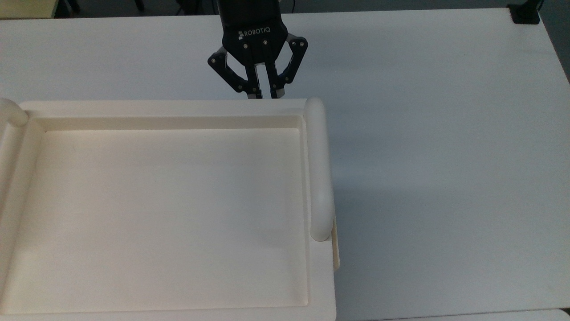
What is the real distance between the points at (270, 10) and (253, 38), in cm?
4.3
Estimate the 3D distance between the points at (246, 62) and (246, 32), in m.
0.04
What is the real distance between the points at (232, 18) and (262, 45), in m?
0.05
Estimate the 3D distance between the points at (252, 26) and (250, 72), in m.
0.06
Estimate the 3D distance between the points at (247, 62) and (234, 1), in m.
0.08
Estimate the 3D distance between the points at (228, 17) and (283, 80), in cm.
10.6
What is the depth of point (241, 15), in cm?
46.1
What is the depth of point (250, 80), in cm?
51.7
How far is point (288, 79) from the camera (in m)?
0.52
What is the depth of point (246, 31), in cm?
49.2
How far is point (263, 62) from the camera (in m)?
0.51
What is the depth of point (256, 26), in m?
0.49
